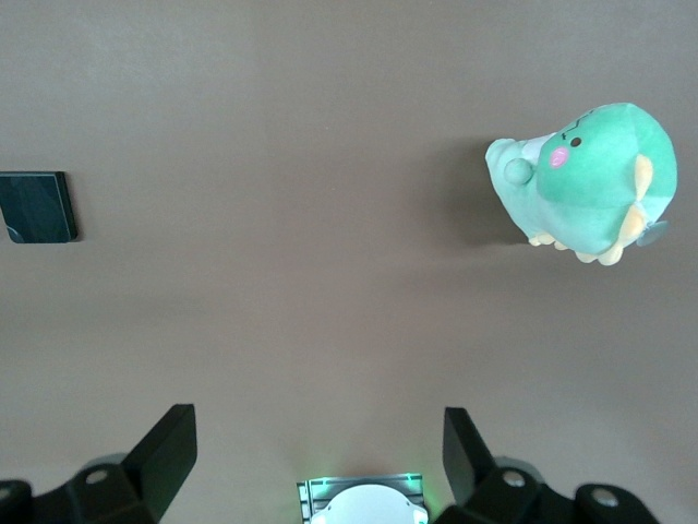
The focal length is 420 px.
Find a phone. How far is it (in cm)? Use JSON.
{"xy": [37, 206], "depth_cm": 48.8}
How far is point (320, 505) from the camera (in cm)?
68.2
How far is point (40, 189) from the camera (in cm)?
48.1
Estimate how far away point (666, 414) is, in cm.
62.6
